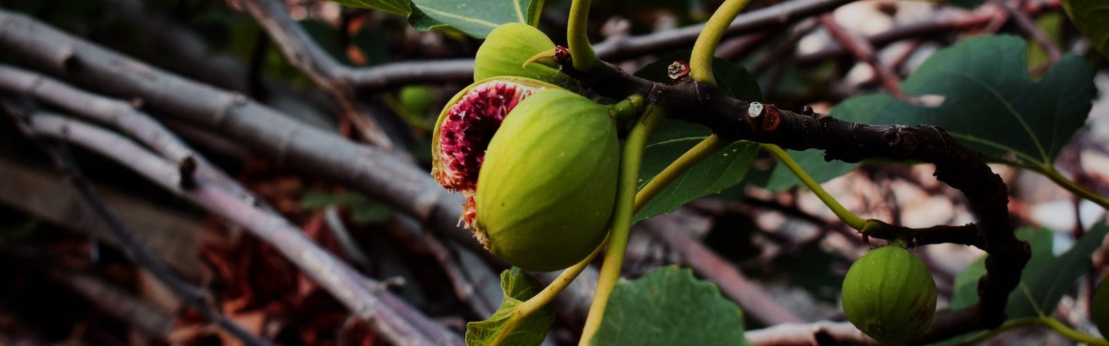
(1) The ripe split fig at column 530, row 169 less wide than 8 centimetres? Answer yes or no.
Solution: yes
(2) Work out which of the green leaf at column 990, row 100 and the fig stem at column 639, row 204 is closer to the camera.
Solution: Closer: the fig stem
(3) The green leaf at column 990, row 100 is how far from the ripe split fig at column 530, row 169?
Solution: roughly 24.5 centimetres
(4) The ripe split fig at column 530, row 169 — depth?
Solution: Its depth is about 26.3 centimetres.
